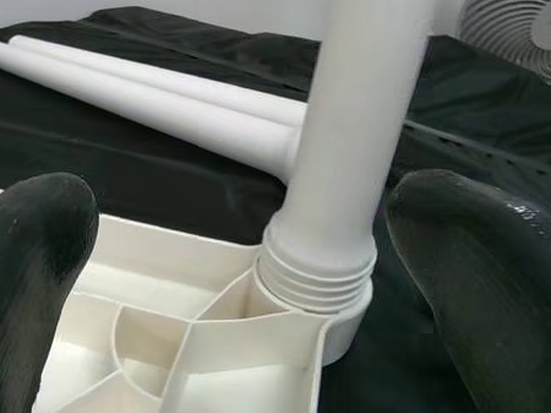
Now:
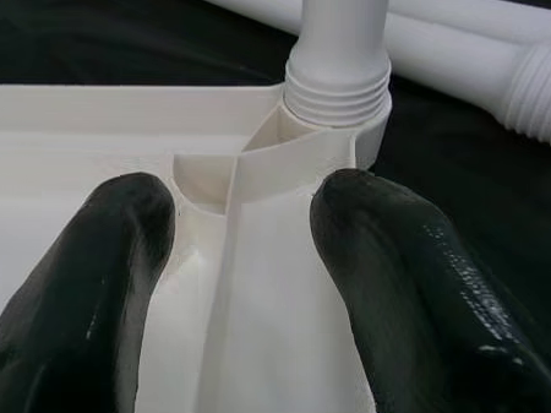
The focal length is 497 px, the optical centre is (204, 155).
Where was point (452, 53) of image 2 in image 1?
[249, 130]
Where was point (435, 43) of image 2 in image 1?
[237, 123]
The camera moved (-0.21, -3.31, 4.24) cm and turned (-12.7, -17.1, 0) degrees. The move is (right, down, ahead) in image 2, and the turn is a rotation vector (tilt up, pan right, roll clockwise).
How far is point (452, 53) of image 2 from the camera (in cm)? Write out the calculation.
Same point in image 1: (249, 130)
Lens distortion: small
With the camera's turn undone = (249, 130) rotated by (12.7, 17.1, 0) degrees = (413, 9)
Parallax in y = 9 - 53 = -44 px
Pixels from centre = 9 - 155 = -146 px
Depth = (focal length × move down - pixels from centre × move ahead) / parallax = (497 × (-3.31) - (-146) × 4.24) / (-44) = (-1645.07 - (-619.04)) / (-44) = -1026.03 / (-44) = 23.3 cm
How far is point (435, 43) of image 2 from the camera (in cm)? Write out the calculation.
Same point in image 1: (237, 123)
Lens distortion: small
With the camera's turn undone = (237, 123) rotated by (12.7, 17.1, 0) degrees = (399, 2)
Parallax in y = 2 - 43 = -41 px
Pixels from centre = 2 - 155 = -153 px
Depth = (focal length × move down - pixels from centre × move ahead) / parallax = (497 × (-3.31) - (-153) × 4.24) / (-41) = (-1645.07 - (-648.72)) / (-41) = -996.35 / (-41) = 24.3 cm
